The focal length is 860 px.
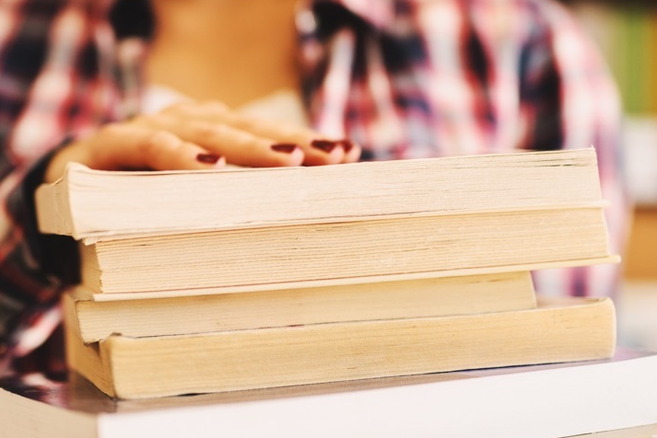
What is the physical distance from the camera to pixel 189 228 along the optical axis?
1.06ft

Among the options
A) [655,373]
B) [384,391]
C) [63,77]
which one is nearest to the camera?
[384,391]

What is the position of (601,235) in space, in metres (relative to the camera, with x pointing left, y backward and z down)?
(-0.11, -0.37, 0.01)

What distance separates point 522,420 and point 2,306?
28cm

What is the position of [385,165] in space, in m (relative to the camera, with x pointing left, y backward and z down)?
(-0.02, -0.35, -0.02)

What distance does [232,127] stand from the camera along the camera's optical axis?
0.39 m

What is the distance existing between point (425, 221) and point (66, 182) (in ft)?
0.47

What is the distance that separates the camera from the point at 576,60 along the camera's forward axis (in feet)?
2.41

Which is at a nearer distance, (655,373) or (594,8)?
(655,373)

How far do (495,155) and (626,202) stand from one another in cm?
43

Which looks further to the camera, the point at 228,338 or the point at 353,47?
the point at 353,47

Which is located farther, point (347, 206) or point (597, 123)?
point (597, 123)

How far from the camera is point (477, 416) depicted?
0.35 metres

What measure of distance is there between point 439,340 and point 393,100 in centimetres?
38

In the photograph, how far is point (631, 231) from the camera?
5.17ft

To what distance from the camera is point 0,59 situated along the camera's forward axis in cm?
71

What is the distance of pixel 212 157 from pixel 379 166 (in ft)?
0.23

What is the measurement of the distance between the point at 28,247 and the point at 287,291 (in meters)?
0.15

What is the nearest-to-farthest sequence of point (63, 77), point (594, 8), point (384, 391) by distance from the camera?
point (384, 391)
point (63, 77)
point (594, 8)

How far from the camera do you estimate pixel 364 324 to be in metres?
0.35

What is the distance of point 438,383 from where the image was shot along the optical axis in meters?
0.34

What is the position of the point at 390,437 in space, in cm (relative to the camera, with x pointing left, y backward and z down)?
(-2, -33, 8)

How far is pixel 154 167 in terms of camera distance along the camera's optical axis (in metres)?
0.38
